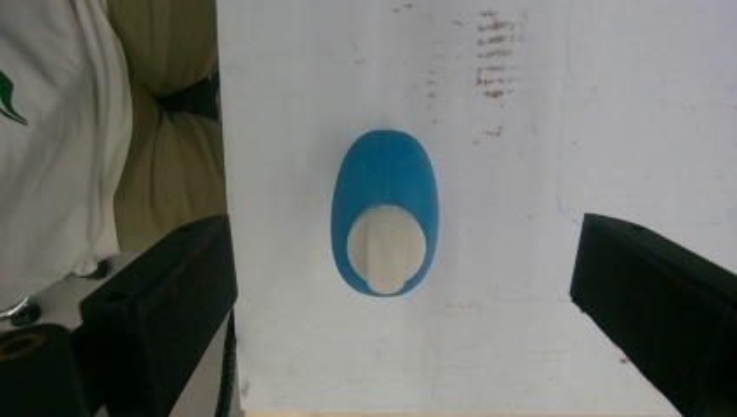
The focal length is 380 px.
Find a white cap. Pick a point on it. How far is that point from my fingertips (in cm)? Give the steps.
Where the fingertips would meet: at (398, 230), depth: about 11.2 cm
White cap: at (386, 249), depth: about 15.0 cm
Forward = object depth - fingertip depth = 15.0 - 11.2 = 3.8 cm
Right of the fingertips: about -0.2 cm
Down from the fingertips: about 1.0 cm
Distance = sqrt(forward^2 + right^2 + down^2) = sqrt(3.8^2 + (-0.2)^2 + 1.0^2) = 3.9 cm
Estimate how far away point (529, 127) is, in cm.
33.4
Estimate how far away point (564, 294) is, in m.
0.359
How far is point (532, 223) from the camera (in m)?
0.348
